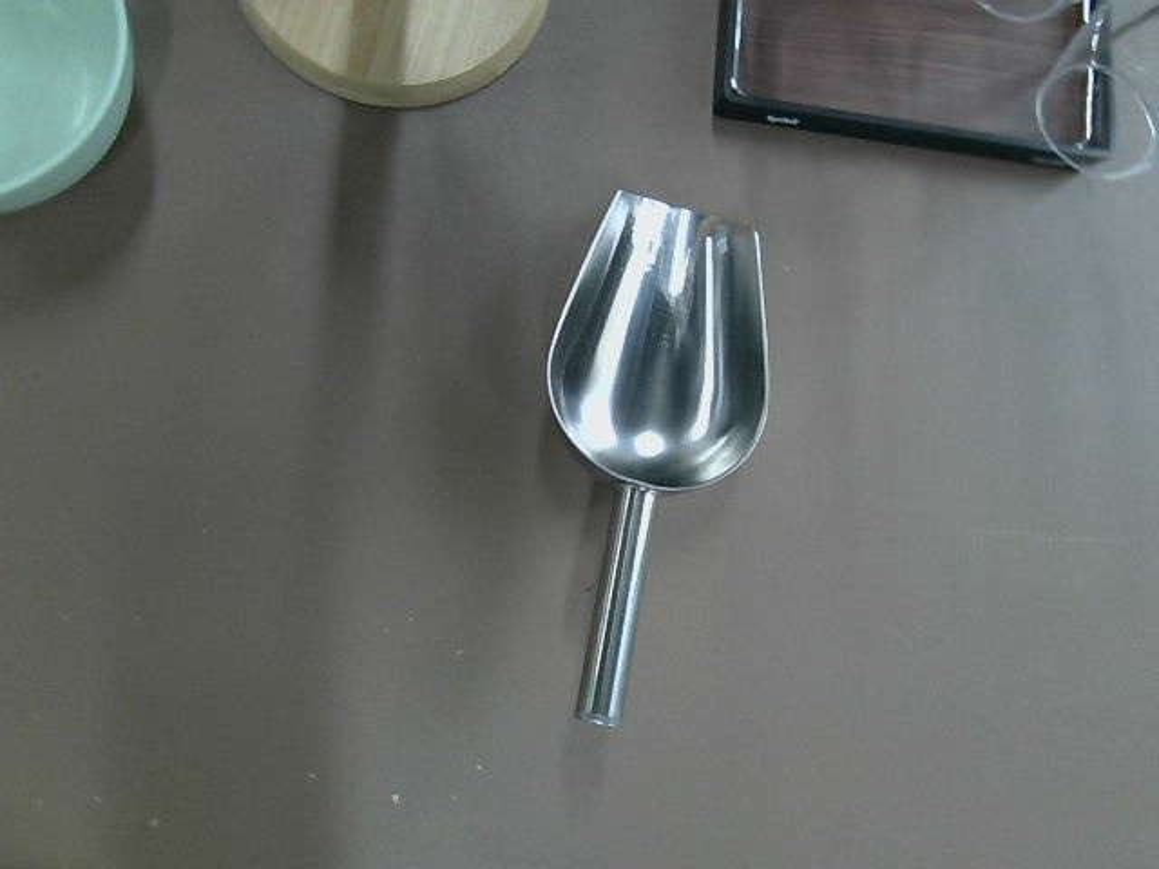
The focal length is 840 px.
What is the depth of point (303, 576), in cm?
36.1
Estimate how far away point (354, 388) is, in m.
0.373
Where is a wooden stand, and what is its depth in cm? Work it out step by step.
Pixel: (381, 53)
Edge pixels: (274, 53), (522, 53)
Size in the image = 522 − 274 = 248 px
Real size ≈ 11.3 cm
Distance = focal length × real size / size in the image = 840 × 11.3 / 248 = 38.3 cm
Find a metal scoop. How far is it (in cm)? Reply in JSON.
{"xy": [658, 361], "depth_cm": 37.4}
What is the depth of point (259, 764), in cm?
35.0
